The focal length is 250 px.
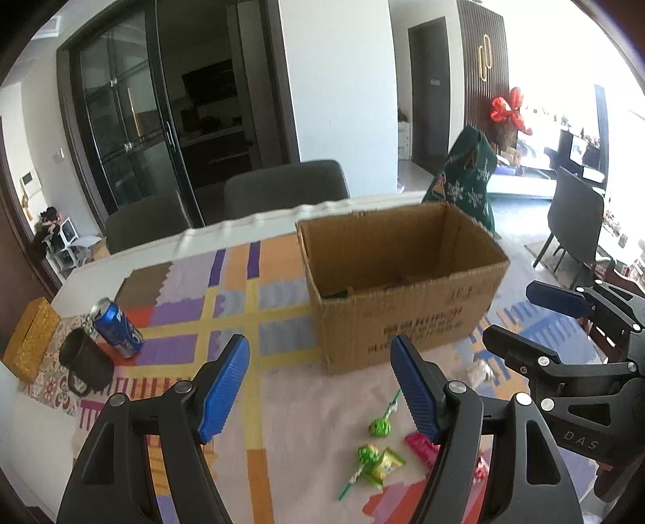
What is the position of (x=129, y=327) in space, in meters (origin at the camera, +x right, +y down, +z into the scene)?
(-0.332, 0.092, 0.332)

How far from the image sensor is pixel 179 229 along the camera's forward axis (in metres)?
0.752

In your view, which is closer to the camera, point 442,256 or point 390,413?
point 390,413

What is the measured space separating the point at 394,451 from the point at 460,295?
189 millimetres

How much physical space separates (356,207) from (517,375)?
0.555 metres

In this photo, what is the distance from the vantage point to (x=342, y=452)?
0.228 m

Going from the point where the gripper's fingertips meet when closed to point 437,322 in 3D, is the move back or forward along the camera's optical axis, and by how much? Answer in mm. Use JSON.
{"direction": "forward", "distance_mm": 132}

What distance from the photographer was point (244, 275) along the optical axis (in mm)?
483

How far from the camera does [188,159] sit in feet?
9.089

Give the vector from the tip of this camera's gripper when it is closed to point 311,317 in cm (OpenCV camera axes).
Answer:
(-1.3, 3.3, 25.6)

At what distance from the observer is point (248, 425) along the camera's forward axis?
260 mm

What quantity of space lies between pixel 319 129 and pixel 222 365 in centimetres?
138.5

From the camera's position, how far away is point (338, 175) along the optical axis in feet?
2.283

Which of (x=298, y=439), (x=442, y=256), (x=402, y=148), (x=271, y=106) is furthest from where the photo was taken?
(x=402, y=148)

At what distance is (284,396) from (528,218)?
9.211ft

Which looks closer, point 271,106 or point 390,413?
point 390,413

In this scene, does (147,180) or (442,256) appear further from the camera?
(147,180)

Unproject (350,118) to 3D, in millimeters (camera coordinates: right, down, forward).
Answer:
(173, -863, 1176)

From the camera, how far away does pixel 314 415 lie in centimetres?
26.8

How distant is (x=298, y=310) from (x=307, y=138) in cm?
114.9

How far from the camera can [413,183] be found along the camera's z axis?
2577 millimetres

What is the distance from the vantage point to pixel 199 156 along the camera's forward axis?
279.0cm

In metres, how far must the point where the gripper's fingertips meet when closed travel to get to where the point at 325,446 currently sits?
0.196

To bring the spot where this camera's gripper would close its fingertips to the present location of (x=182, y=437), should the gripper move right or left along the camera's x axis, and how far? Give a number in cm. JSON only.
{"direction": "left", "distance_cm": 3.8}

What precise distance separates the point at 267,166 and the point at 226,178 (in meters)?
1.903

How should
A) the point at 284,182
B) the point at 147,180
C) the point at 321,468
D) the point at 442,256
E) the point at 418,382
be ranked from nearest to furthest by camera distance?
the point at 418,382 → the point at 321,468 → the point at 442,256 → the point at 284,182 → the point at 147,180

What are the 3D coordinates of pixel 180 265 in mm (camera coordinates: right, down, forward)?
(-339, -20, 539)
